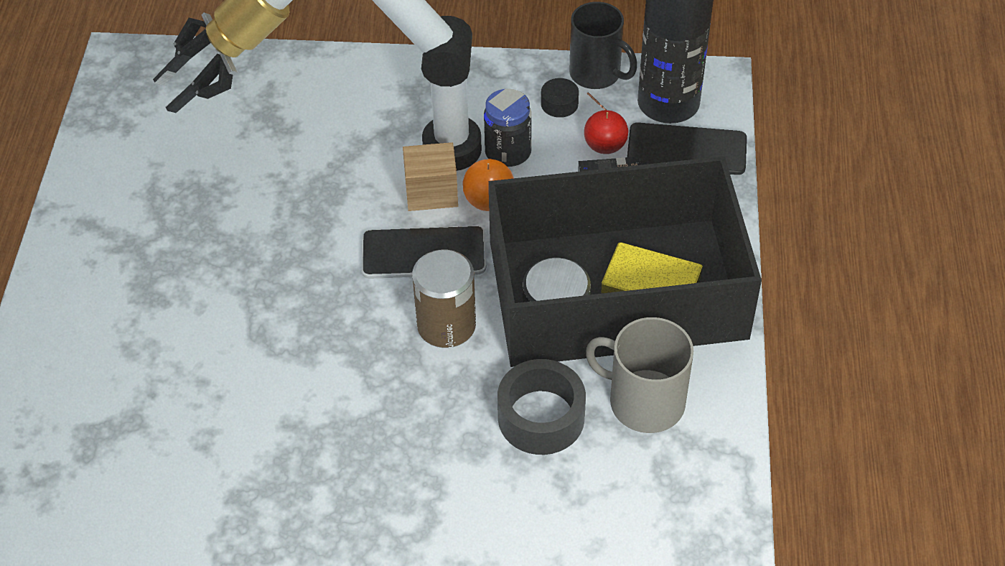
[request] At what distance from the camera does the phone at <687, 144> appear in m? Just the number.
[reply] 2.09
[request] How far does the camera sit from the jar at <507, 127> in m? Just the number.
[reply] 2.01
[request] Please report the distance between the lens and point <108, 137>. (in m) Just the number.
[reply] 2.12
